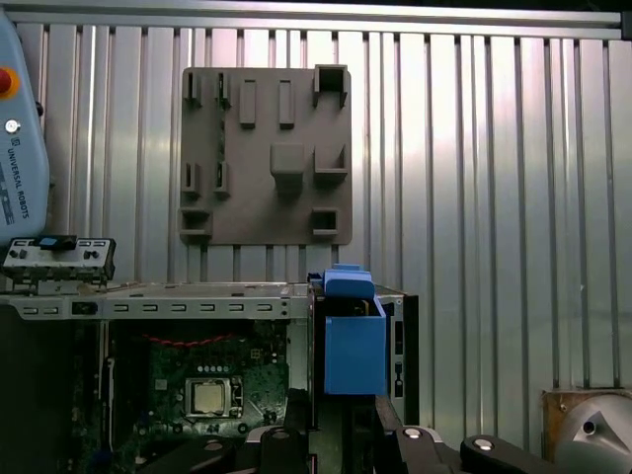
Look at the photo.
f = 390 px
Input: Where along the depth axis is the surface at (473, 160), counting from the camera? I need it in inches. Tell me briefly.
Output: About 19.4 in from the camera.
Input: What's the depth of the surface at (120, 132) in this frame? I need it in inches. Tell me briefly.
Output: Looks like 18.7 in.
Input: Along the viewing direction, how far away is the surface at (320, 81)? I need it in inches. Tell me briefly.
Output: It's roughly 18.4 in from the lens.
